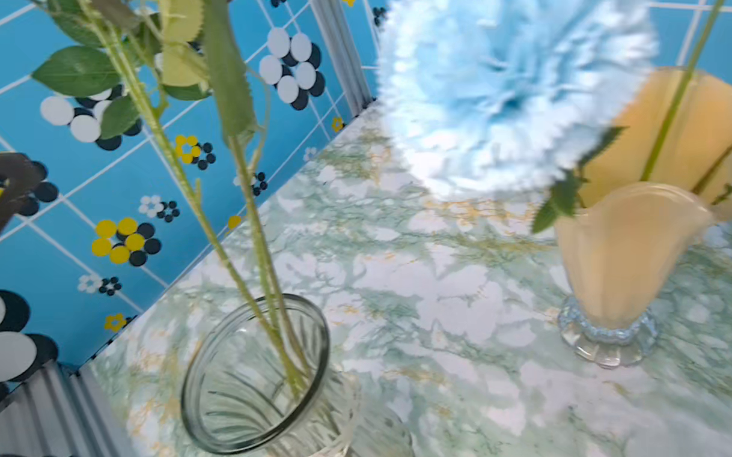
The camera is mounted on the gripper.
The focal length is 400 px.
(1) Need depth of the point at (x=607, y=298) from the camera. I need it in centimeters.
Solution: The point at (x=607, y=298) sits about 30.6 centimeters away.
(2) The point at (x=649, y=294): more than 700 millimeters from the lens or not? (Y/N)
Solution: N
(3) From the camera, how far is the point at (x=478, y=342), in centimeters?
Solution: 43.4 centimeters.
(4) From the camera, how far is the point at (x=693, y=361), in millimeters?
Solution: 355 millimeters.
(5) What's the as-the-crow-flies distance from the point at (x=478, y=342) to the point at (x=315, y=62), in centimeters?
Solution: About 65.7 centimeters, straight-line.
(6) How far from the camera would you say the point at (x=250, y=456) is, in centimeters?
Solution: It's 42.5 centimeters away.
